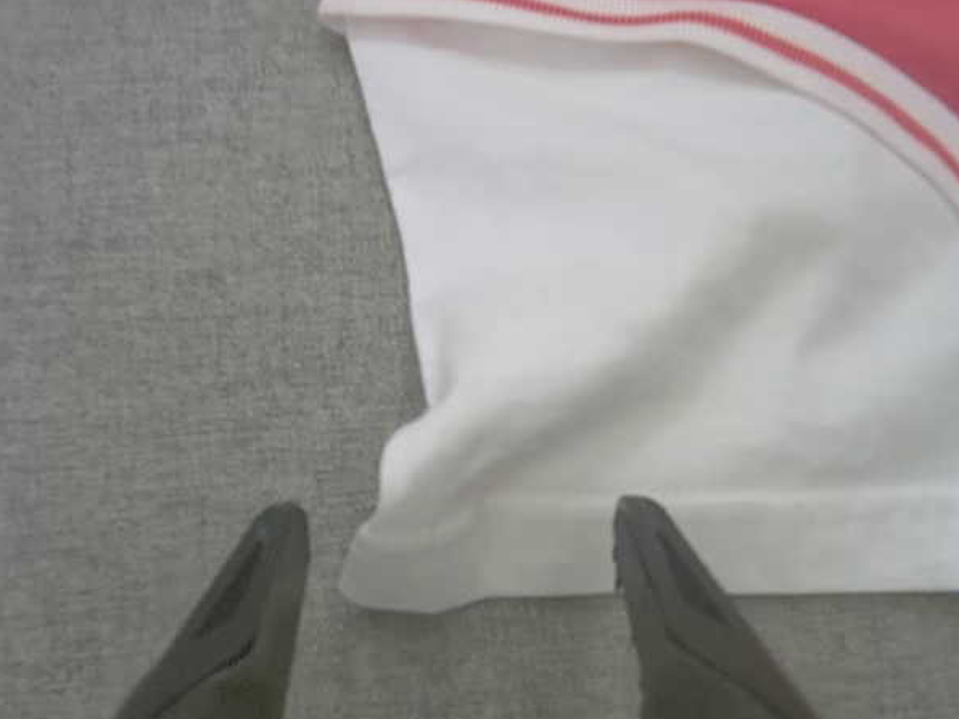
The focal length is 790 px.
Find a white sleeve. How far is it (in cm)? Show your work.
Location: (750, 324)
Edges: (747, 70), (753, 594)
Apparent size = √((753 - 747)² + (594 - 70)²) = 524 px
Physical size ≈ 8.7 cm
Distance from the camera = focal length × physical size / apparent size = 790 × 8.7 / 524 = 13.1 cm
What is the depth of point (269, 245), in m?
0.13
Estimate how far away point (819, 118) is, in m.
0.13
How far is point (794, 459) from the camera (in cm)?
12.3
